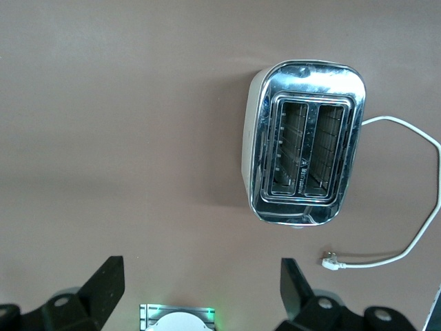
Is the spot at pixel (373, 307) nearer the camera than the spot at pixel (177, 279), or is it the reverse? -> spot at pixel (373, 307)
Is the toaster at (303, 142) nearer to the camera than the spot at pixel (54, 83), or the other way round? -> toaster at (303, 142)
Distance of the toaster at (303, 142) relative to the spot at pixel (146, 241) in cm? -> 44.2
camera to the spot at pixel (278, 76) distance pls
Report lengths in cm. -> 35.8
